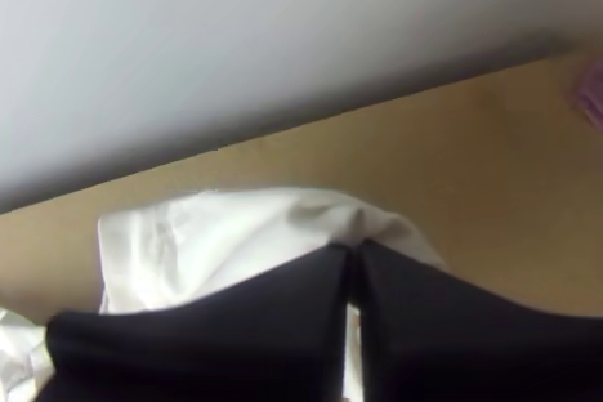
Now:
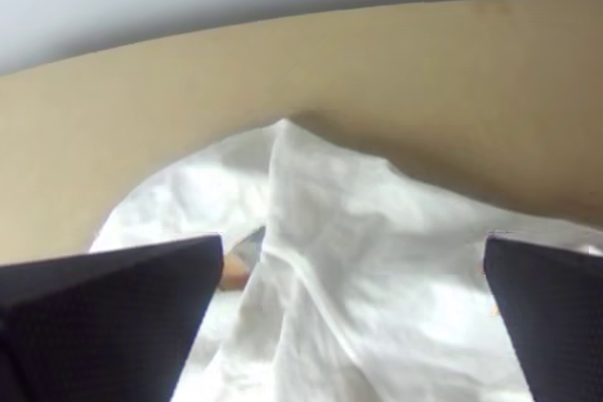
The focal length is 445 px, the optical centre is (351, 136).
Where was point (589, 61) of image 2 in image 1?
[341, 176]
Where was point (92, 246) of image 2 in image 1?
out of view
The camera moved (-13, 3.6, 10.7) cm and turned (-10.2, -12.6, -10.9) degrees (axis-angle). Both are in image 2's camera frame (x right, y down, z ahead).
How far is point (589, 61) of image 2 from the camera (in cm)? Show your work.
Match in image 1: (341, 176)
Lens distortion: too large to triangulate
Depth ≈ 37.5 cm
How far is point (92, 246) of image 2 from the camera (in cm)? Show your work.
Match in image 1: out of view, so can't triangulate
Depth ≈ 29.6 cm
